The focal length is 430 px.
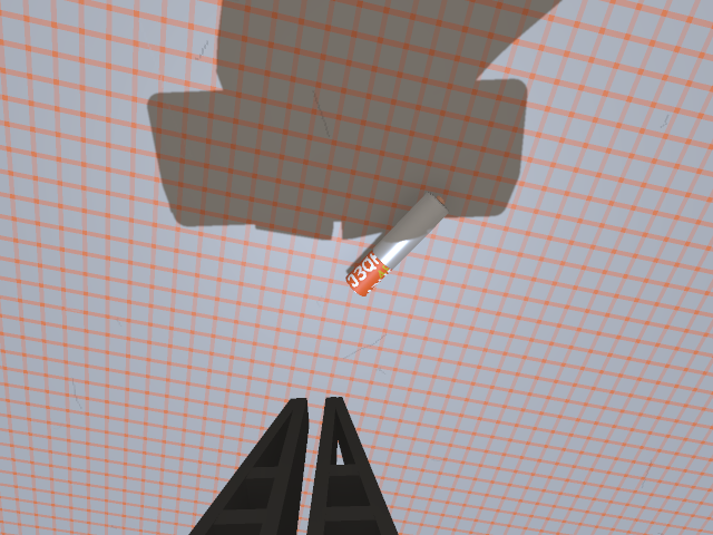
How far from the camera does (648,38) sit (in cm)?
13.8

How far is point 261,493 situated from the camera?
6.6cm

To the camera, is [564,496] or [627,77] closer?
[627,77]

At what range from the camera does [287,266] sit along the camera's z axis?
16.6 cm

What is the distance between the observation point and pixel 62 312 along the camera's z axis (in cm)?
17.4

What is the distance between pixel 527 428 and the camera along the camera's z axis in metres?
0.193

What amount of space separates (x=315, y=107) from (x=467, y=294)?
0.090 meters

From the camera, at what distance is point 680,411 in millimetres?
189

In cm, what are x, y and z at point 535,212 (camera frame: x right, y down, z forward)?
(6.5, -2.0, 15.8)

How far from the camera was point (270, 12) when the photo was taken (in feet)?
0.445

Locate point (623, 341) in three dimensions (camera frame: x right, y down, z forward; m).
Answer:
(0.109, 0.030, 0.177)

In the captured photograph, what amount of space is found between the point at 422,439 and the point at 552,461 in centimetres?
6.2

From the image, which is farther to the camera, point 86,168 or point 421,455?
point 421,455

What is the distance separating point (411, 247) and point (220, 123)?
79 millimetres

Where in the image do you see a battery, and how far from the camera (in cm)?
(397, 244), 15.2 cm

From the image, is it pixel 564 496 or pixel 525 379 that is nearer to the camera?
pixel 525 379

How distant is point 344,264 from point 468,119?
2.66 inches

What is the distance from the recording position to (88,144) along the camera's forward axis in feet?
0.493
